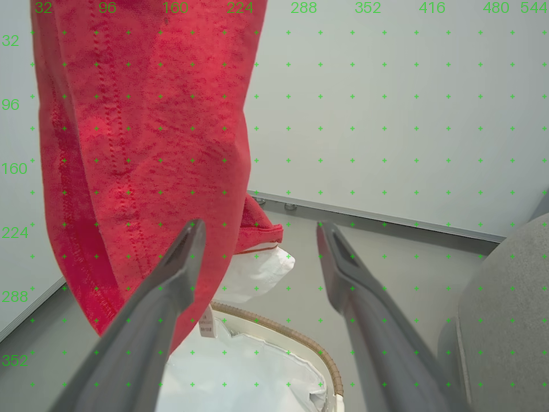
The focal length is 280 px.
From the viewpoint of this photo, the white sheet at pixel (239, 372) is 44.0 cm away.
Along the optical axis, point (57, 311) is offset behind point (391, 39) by 8.8 cm.
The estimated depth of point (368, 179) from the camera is 67.5 cm.
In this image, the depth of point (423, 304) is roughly 60.4 cm.
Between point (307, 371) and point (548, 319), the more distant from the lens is point (307, 371).
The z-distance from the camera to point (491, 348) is 34.3 cm.
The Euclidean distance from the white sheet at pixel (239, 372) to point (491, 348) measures 33.9 cm.
